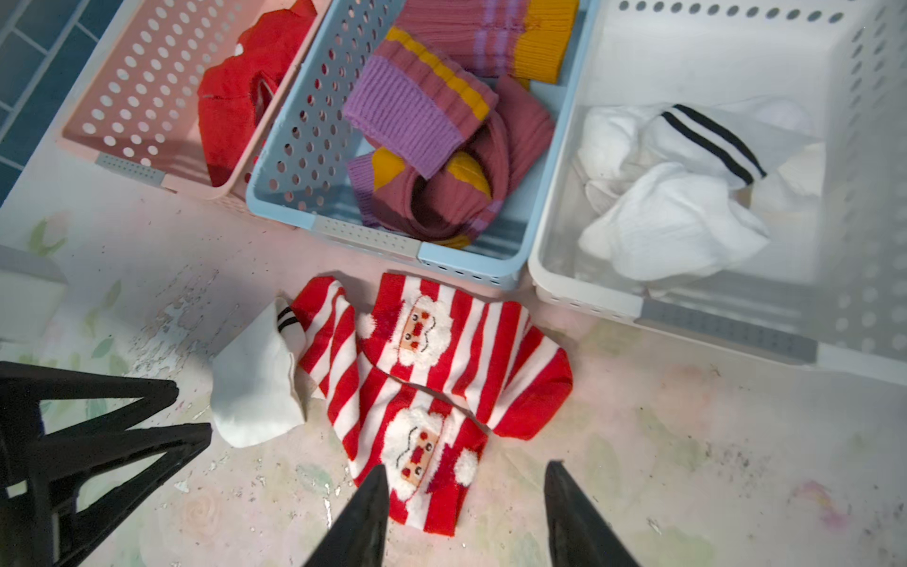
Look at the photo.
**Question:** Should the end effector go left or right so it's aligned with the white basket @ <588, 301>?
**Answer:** The white basket @ <588, 301>? right.

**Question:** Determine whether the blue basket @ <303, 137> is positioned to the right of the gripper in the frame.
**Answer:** No.

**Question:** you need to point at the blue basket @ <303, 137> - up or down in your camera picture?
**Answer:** Up from the camera's view.

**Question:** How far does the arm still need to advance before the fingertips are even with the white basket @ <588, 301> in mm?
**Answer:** Around 96 millimeters forward.

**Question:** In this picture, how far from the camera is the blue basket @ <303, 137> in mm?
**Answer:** Close to 267 millimeters.

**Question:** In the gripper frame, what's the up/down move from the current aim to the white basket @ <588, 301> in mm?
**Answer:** Jog 4 millimeters up.

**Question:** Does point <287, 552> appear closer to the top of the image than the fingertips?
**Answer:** No.

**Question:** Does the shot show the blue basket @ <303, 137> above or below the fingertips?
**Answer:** In the shot, the blue basket @ <303, 137> is above the fingertips.

